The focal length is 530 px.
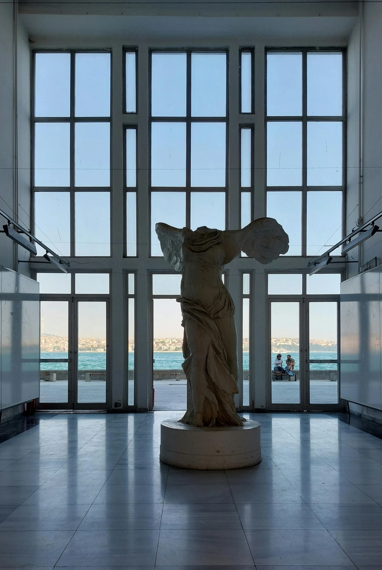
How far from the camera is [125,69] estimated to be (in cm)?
1180

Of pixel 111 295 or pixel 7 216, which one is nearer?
pixel 7 216

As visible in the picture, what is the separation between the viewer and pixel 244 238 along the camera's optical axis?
6508 mm

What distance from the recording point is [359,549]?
11.6 ft

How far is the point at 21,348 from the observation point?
9.60 m

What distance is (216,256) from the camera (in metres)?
6.31

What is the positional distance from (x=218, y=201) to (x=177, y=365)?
1288 inches

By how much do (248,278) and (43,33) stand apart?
7.10 metres

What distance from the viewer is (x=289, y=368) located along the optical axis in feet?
37.6

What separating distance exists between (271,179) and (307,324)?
332cm

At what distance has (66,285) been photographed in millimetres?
11680

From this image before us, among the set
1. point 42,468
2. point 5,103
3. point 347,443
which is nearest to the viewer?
point 42,468

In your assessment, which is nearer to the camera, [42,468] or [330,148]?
[42,468]

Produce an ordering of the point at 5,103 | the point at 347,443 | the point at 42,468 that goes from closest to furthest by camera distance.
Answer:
the point at 42,468, the point at 347,443, the point at 5,103

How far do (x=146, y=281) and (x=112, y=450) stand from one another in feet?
16.2

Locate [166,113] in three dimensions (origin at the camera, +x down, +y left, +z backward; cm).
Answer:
(-389, 55, -1188)

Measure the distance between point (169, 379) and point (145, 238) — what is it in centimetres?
1415

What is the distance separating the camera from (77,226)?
11750 millimetres

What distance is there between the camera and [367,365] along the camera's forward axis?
9.10 meters

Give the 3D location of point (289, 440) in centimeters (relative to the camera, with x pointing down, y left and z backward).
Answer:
(225, -143, -759)

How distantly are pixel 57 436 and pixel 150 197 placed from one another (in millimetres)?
5733

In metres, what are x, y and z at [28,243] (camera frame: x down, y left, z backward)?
(-0.69, 2.72, -8.79)

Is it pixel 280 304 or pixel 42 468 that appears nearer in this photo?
pixel 42 468
